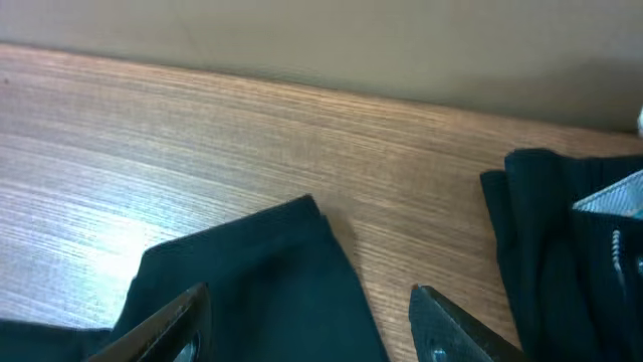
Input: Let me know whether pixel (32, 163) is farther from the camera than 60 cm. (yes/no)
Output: no
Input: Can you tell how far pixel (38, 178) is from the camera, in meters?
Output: Somewhere near 0.253 m.
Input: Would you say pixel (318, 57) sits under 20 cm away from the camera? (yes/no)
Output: no
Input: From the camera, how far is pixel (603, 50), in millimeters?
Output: 178 mm from the camera.
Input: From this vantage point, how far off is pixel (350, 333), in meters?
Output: The camera is 0.185 m from pixel (350, 333).
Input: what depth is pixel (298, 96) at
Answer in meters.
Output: Approximately 0.264 m.
